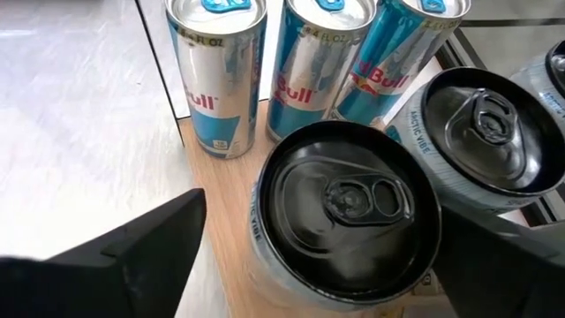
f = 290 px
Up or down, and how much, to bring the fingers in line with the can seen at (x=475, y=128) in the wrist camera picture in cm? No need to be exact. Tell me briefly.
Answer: Offset is 3 centimetres up.
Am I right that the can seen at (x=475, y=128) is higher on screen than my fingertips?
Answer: Yes.
